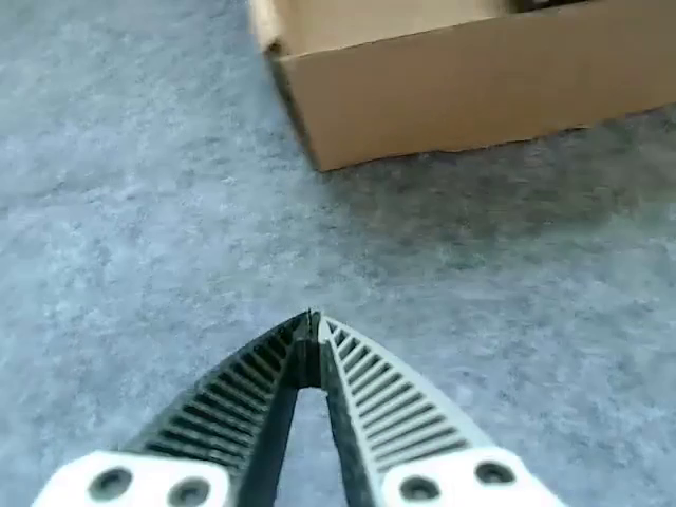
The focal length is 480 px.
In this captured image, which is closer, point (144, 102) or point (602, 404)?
point (602, 404)

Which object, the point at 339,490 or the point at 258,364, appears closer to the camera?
the point at 258,364

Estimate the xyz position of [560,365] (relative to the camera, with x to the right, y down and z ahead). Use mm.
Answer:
(65, 33, 140)

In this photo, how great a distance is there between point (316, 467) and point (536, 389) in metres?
0.07

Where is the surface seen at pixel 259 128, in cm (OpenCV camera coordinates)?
(-3.0, -4.8, 18.4)

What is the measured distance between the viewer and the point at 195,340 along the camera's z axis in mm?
159

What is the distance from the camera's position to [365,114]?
0.14m

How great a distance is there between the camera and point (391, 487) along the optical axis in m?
0.07

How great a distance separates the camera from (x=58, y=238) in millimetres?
182

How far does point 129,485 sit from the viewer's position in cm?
7.3

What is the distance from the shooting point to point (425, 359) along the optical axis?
14.6cm

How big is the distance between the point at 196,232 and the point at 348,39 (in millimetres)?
97

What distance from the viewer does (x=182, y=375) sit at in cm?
15.6

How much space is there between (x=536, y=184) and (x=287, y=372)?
4.13 inches

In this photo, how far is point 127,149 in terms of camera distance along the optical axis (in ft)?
0.63

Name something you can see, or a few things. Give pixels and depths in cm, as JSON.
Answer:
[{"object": "grey bench", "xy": [128, 211], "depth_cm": 18.1}]

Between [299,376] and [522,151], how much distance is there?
0.11 metres

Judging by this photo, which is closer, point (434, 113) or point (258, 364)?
point (258, 364)
